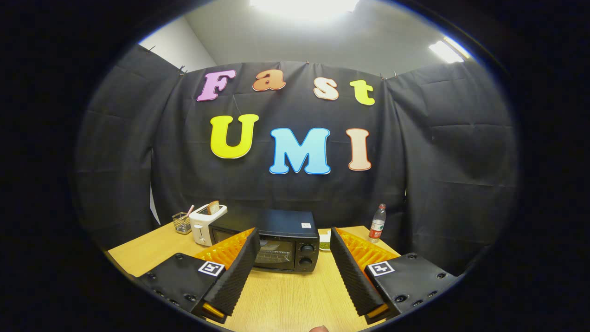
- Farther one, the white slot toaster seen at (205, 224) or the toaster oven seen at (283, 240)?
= white slot toaster
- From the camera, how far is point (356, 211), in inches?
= 37
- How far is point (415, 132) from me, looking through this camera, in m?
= 0.79
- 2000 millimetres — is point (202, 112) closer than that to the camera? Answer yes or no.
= Yes.
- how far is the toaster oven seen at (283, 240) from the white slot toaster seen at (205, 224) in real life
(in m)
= 0.34
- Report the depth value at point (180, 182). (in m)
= 0.89
